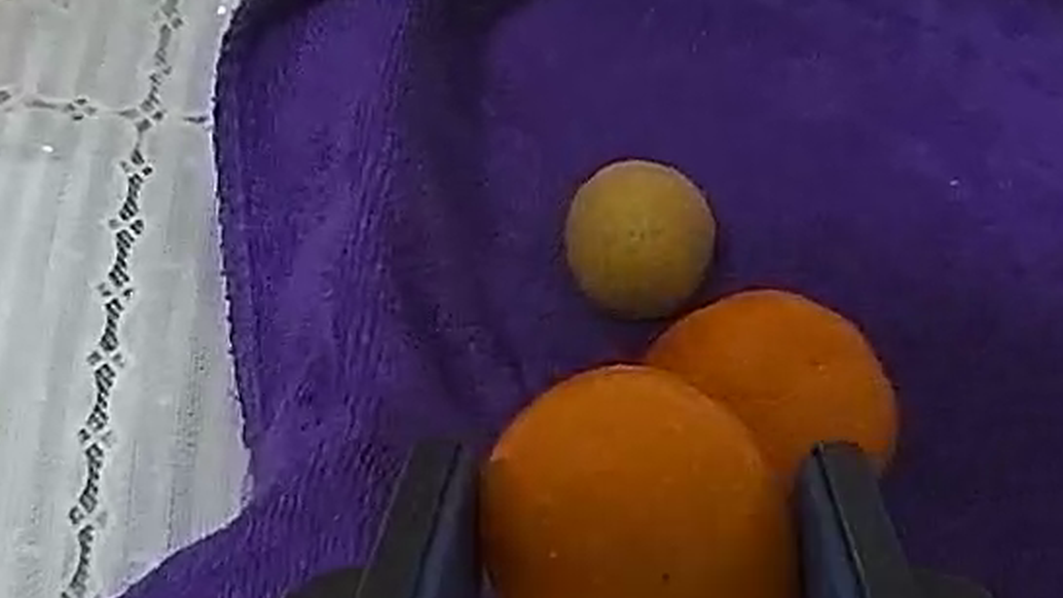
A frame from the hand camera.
For the purple towel at (x=949, y=30) to be centred across the width of the image, it must move to the left.
If the small yellow-green fruit at (x=641, y=238) were picked up and set down at the purple towel at (x=949, y=30), it would have traveled across the image to the right.
In image terms, the vertical direction the smooth orange fruit at (x=637, y=575) must move to reach the purple towel at (x=949, y=30) is up.
For the purple towel at (x=949, y=30) to get to the smooth orange fruit at (x=637, y=575), it must be dragged across the image to the left.
Along the camera's depth axis, the smooth orange fruit at (x=637, y=575) relative to the small yellow-green fruit at (x=641, y=238) is closer.
